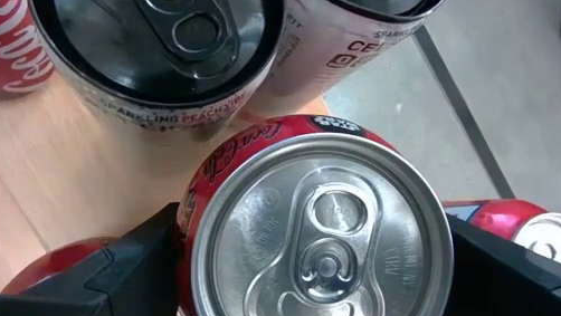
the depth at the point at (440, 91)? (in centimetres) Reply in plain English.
About 155.7 cm.

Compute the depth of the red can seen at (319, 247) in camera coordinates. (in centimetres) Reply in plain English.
Roughly 7.4 cm from the viewpoint.

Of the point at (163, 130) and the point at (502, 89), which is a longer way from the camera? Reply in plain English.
The point at (502, 89) is further.

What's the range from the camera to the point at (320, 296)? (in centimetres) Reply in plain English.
The depth is 7.3 cm.

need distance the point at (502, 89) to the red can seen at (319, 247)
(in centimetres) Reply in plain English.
They're about 189.8 cm apart.

